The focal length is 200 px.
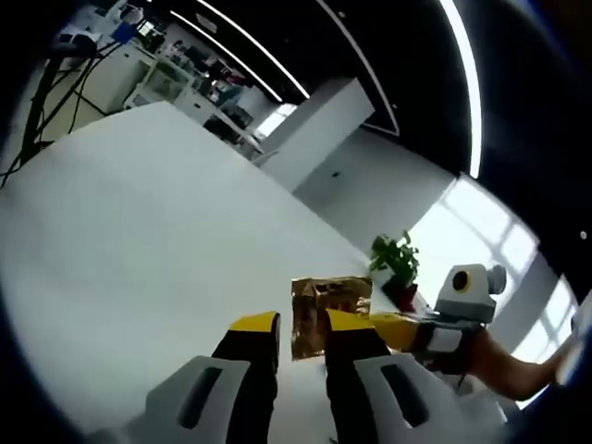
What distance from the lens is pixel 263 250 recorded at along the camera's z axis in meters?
0.347

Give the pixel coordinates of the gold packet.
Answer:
(326, 312)

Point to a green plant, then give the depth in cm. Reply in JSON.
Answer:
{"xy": [396, 264], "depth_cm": 98.3}

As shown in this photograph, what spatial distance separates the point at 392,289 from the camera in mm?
1069

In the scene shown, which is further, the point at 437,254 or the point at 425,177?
the point at 425,177

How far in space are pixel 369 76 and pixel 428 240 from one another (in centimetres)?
267.6

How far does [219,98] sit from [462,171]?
15.123ft

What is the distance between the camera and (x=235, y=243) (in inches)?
11.39

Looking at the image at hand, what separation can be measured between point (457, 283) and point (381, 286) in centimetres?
104.6

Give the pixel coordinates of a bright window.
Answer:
(481, 236)

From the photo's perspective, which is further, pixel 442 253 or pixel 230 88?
pixel 230 88

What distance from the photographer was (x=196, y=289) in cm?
16.6

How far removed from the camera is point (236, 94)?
10.741ft

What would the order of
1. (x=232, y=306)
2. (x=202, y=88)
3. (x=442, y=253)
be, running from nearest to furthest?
(x=232, y=306), (x=442, y=253), (x=202, y=88)

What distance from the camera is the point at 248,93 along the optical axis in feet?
15.827

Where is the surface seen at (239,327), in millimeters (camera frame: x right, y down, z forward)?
(-32, 56, 89)

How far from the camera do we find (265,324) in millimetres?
94

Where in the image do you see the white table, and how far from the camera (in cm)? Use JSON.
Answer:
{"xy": [139, 240], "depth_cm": 14.3}

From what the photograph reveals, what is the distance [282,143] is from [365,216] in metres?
1.664

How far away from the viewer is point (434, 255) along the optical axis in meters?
2.075

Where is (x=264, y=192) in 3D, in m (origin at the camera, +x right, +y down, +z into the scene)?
(-0.126, -0.102, 0.675)
